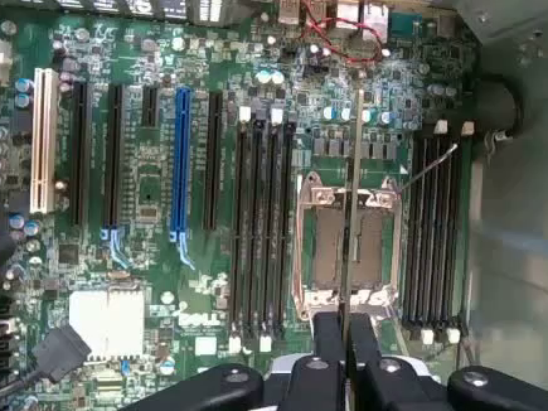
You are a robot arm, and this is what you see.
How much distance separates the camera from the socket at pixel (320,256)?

About 34.4cm.

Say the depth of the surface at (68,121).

About 31.0cm.

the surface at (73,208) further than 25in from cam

No.

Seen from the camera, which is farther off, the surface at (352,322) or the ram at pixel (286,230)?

The ram at pixel (286,230).

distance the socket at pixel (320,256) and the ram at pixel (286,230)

About 3.1cm.

